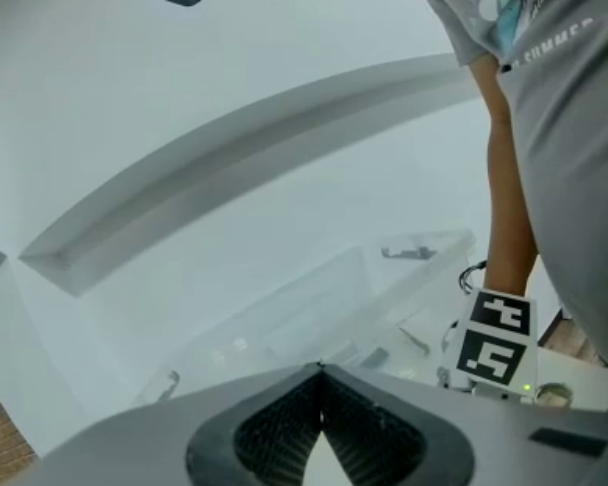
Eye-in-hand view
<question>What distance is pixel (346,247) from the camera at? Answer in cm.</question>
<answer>~67.4 centimeters</answer>
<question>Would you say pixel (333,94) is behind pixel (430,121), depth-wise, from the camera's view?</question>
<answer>Nope</answer>
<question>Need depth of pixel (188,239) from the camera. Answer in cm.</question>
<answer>~60.8 centimeters</answer>
